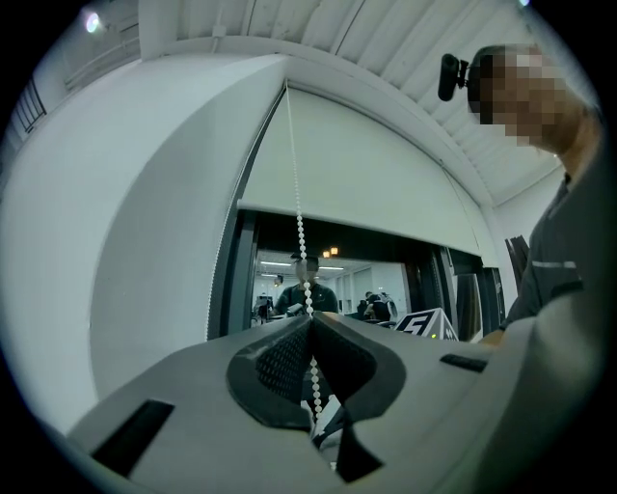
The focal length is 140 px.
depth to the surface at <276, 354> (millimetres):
62
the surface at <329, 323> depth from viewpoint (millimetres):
85
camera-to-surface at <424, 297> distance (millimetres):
550
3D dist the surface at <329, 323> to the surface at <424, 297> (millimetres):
732
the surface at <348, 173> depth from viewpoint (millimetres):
451
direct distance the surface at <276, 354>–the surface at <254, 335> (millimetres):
16
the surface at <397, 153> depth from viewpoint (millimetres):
707
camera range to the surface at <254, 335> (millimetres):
69
